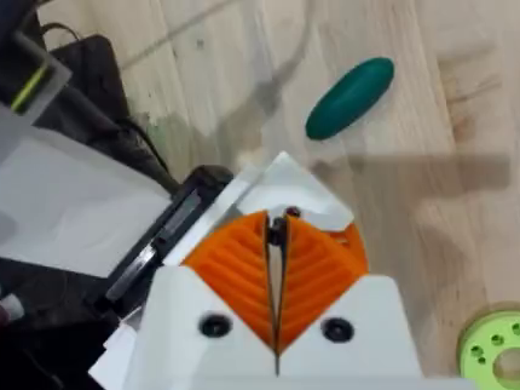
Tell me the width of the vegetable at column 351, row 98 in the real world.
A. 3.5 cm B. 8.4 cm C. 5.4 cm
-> A
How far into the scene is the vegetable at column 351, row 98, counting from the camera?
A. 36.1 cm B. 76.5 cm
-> A
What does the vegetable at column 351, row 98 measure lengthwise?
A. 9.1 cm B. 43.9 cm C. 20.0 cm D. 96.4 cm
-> A
